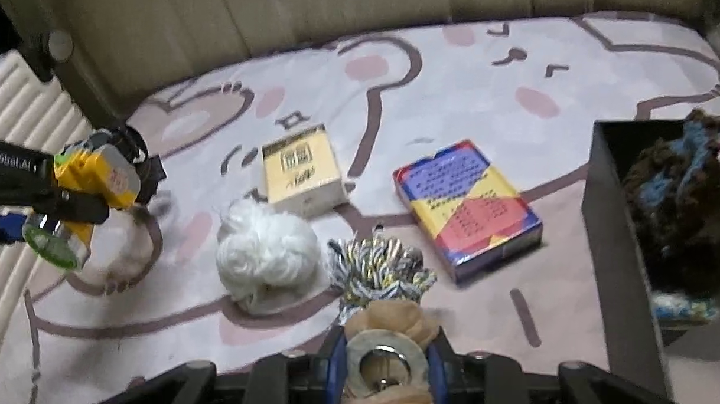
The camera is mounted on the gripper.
Should the yellow box at x=299, y=166 go down or up in the frame in order to reach the white yarn ball?

Down.

For grasp planning: is the width of the yellow box at x=299, y=166 less than 10 cm? Yes or no?

Yes.

Looking at this image, is the white yarn ball narrow enough for a gripper whose fingers open to 10 cm? Yes or no?

Yes.

